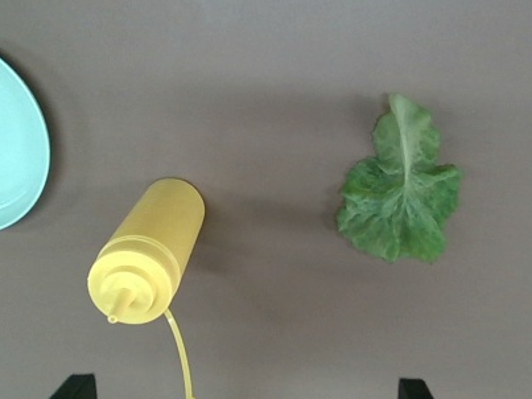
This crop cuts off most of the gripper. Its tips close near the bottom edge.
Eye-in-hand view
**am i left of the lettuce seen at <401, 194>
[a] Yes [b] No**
a

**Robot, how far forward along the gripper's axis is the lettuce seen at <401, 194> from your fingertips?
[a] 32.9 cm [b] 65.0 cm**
a

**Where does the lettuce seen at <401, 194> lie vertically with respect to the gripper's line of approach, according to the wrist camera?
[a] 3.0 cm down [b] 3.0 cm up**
b

